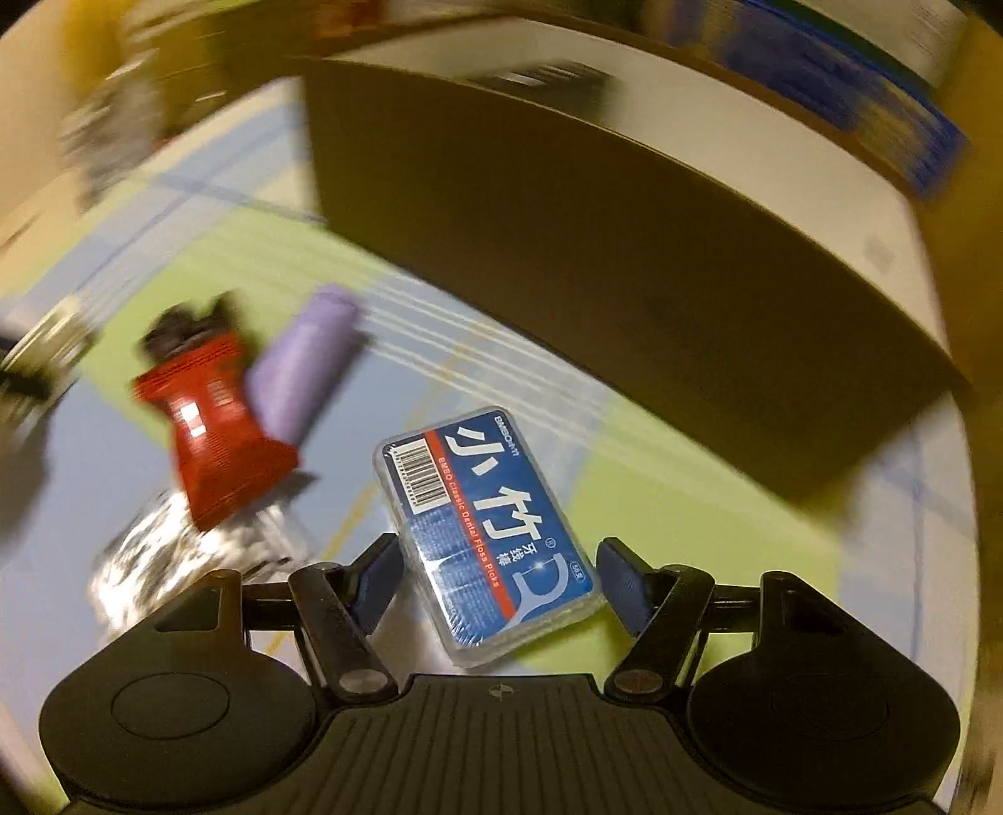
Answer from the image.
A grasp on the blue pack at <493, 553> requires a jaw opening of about 5 cm.
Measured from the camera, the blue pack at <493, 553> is 13 cm away.
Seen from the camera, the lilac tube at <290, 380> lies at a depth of 18 cm.
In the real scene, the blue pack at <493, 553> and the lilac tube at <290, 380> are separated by 11 cm, point to point.
